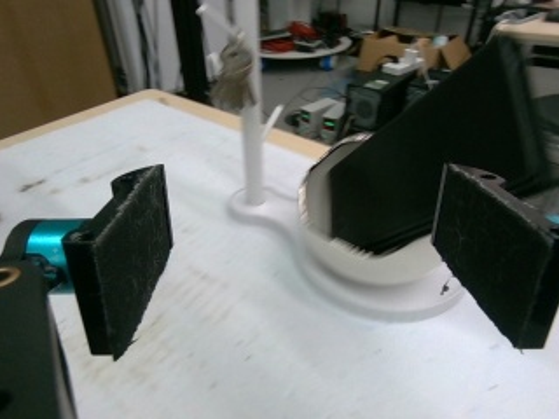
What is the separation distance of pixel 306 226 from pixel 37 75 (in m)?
1.885

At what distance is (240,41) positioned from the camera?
31.7cm

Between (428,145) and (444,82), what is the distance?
44mm

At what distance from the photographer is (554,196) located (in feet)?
3.551

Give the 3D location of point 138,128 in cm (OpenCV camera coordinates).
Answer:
(-23.1, -13.4, 61.8)

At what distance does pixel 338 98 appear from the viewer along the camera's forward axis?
8.299 ft

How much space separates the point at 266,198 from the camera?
43.3 centimetres

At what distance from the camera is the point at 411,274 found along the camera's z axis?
0.293m

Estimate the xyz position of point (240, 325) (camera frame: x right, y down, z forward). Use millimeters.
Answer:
(-32, 96, 312)

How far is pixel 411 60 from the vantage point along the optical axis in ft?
5.705

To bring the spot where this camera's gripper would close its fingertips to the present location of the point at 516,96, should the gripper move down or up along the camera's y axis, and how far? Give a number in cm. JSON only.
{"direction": "up", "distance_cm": 6.6}

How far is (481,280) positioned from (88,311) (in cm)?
8.9

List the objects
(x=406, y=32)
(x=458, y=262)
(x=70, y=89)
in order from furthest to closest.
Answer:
(x=406, y=32), (x=70, y=89), (x=458, y=262)

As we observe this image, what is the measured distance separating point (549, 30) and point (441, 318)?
4.418 ft

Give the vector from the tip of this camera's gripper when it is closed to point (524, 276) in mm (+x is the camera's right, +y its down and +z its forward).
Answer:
(44, 7, -34)

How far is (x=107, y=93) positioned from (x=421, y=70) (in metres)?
1.568

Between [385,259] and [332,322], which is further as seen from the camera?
[332,322]

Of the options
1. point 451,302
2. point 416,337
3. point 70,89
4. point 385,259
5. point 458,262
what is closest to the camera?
point 458,262

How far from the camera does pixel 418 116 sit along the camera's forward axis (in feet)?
0.899

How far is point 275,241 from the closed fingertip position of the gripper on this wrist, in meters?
0.282

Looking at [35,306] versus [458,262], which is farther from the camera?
[458,262]

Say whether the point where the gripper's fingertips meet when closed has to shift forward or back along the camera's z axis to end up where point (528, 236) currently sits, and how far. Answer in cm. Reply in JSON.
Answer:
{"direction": "back", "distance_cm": 3.5}

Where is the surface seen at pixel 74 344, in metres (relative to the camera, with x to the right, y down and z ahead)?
(-0.164, 0.108, 0.298)

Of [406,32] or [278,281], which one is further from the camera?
[406,32]

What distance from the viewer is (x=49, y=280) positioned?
74 mm

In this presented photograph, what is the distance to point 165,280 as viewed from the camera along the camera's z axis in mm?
352

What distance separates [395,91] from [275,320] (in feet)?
5.072
